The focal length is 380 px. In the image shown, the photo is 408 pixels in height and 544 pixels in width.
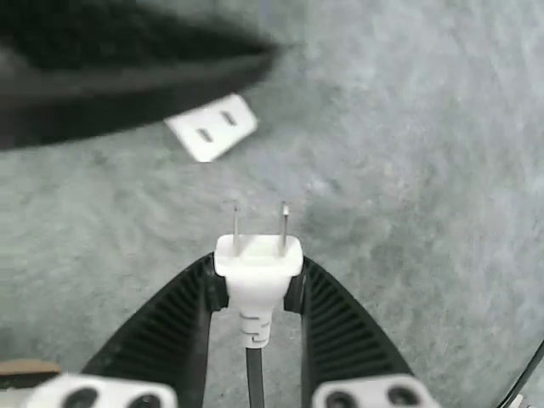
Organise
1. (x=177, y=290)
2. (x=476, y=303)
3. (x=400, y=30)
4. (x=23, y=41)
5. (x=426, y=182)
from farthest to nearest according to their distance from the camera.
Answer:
1. (x=476, y=303)
2. (x=426, y=182)
3. (x=400, y=30)
4. (x=23, y=41)
5. (x=177, y=290)

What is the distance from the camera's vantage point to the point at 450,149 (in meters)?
0.203

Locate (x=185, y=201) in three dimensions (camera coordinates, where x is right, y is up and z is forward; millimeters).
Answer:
(-45, 2, 184)

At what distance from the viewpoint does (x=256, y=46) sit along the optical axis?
0.559ft

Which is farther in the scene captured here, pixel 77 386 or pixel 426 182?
pixel 426 182

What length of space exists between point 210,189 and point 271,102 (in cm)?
5.1

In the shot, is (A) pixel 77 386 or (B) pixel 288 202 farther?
(B) pixel 288 202

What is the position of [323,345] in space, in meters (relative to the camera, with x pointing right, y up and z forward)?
(0.010, -0.033, 0.090)

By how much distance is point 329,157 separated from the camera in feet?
0.627

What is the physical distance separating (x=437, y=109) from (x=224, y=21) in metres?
0.112

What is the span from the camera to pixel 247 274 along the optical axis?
116mm

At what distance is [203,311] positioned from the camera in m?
0.104

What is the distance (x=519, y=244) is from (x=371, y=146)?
0.115m

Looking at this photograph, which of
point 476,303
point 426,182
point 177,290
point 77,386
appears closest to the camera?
point 77,386

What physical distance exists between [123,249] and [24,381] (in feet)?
0.279

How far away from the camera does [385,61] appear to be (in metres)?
0.184

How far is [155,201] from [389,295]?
13.8 cm

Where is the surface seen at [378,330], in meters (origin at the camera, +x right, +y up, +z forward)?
(0.024, -0.031, 0.094)

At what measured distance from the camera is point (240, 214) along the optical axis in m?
0.191

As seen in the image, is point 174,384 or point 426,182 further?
point 426,182

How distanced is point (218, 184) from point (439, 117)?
0.117 meters

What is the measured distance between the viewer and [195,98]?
153 millimetres

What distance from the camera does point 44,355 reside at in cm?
19.1
